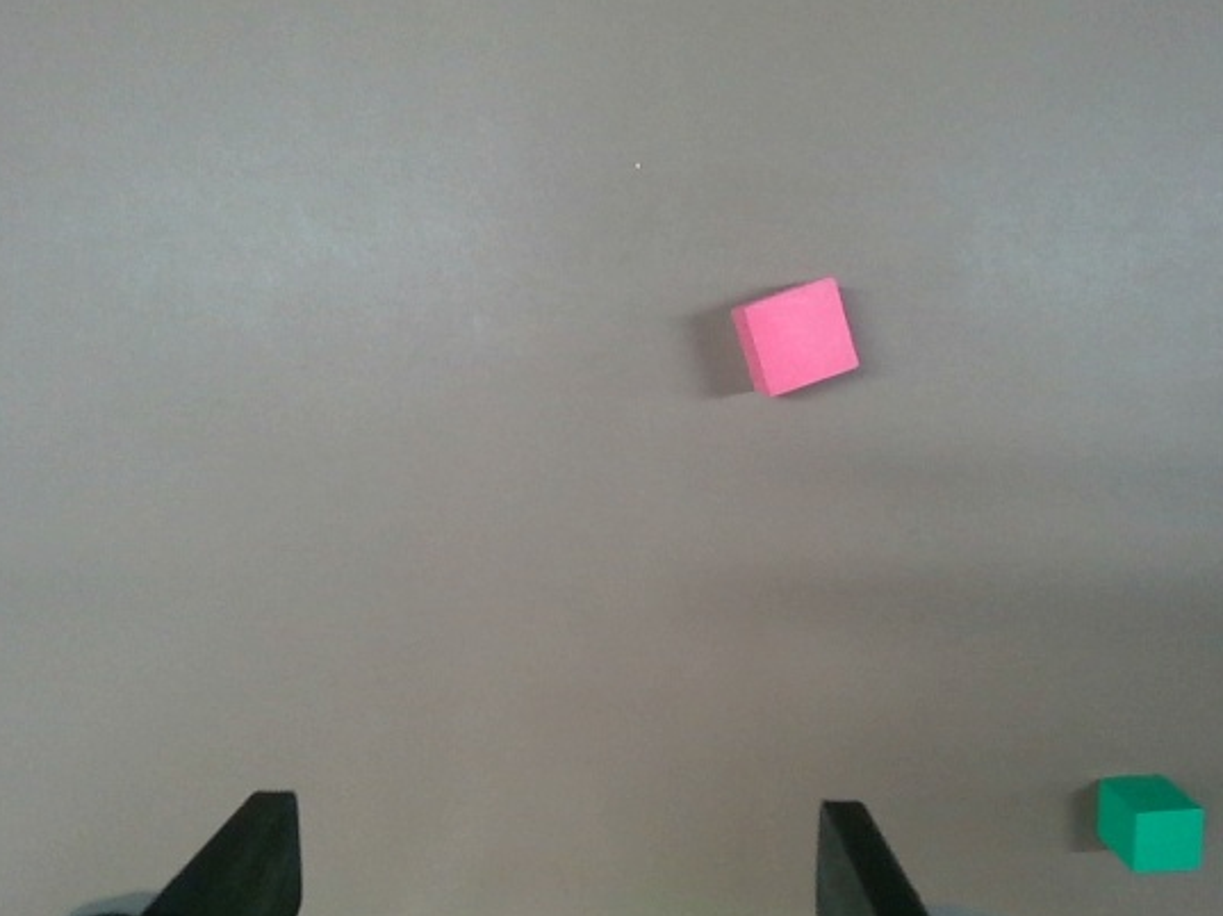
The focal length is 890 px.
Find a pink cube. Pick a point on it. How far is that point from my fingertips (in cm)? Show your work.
Where the fingertips would meet: at (559, 849), depth ≈ 16.4 cm
Pink cube: at (798, 345), depth ≈ 55.7 cm
Ahead = object depth − fingertip depth = 55.7 − 16.4 = 39.3 cm
Right of the fingertips ≈ 12.6 cm
Down from the fingertips ≈ -17.0 cm
Straight-line distance = √(ahead² + right² + down²) = √(39.3² + 12.6² + (-17.0)²) = 44.6 cm
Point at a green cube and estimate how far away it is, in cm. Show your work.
Location: (1151, 823)
Edges: (1151, 775), (1151, 871)
Size in the image = 871 − 775 = 96 px
Real size ≈ 7.1 cm
Distance = focal length × real size / size in the image = 890 × 7.1 / 96 = 65.8 cm
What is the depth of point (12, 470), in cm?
63.4
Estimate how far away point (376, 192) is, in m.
0.594
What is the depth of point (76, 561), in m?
0.648
